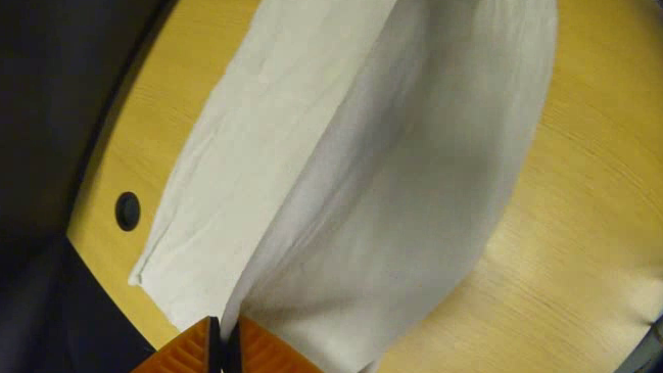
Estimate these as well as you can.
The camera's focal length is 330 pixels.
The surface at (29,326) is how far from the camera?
300 mm
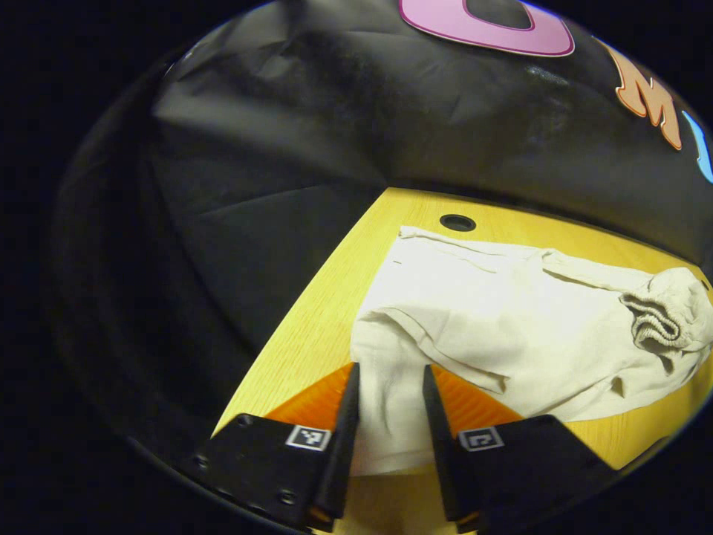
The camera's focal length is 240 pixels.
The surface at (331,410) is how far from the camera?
83 mm
